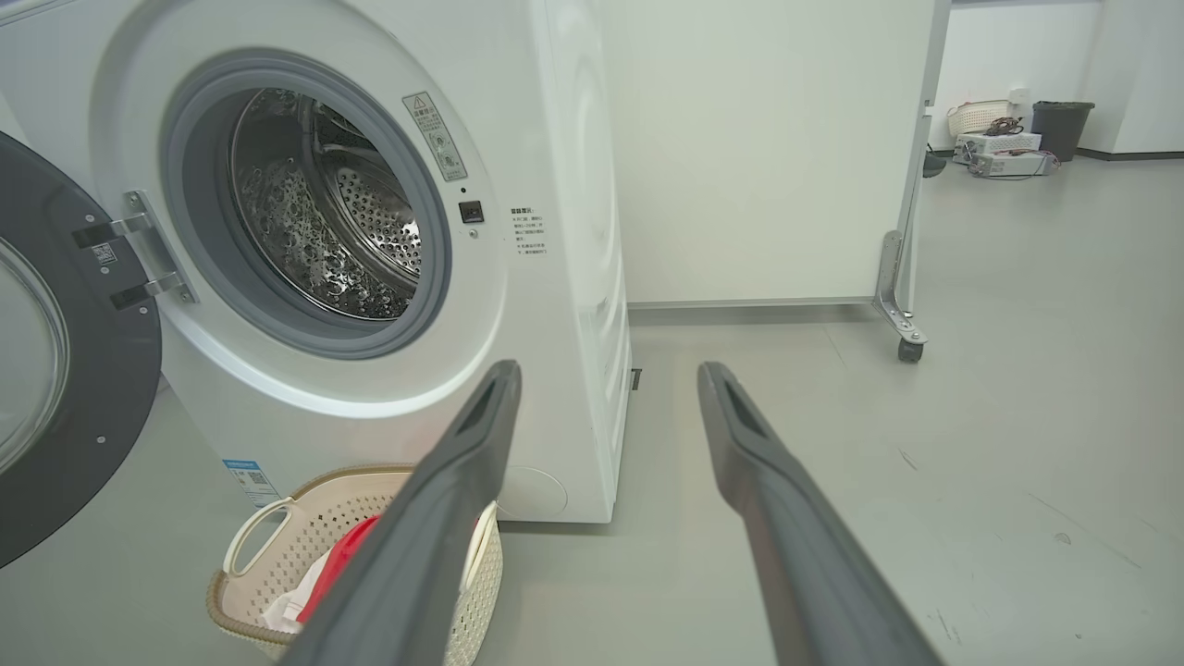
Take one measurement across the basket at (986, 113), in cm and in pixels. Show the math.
Actual size ≈ 33.2 cm
Endpoints: (948, 123), (1008, 109)
Size in the image = √((1008 - 948)² + (123 - 109)²) = 62 px
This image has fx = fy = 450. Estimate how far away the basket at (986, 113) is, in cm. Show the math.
Distance = focal length · actual size / size in the image = 450 · 33.2 / 62 = 241.0 cm
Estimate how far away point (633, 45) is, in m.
0.879
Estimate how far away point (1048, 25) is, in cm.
235.1
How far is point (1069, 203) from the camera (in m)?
1.764
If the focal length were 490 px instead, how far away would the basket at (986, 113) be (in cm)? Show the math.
Distance = focal length · actual size / size in the image = 490 · 33.2 / 62 = 262.4 cm
